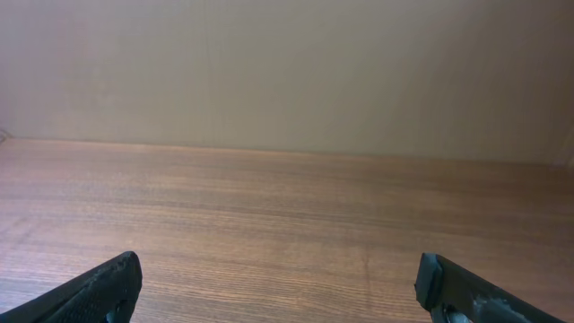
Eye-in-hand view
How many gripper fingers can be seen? Two gripper fingers can be seen.
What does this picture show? A bare brown wood-grain surface in front of a plain pale wall, with two dark gripper fingers reaching in from the bottom corners.
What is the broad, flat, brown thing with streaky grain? a wooden tabletop
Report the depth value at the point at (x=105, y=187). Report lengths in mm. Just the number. 494
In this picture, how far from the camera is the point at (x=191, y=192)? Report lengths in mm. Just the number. 480
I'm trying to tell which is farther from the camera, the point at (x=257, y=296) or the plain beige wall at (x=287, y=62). plain beige wall at (x=287, y=62)
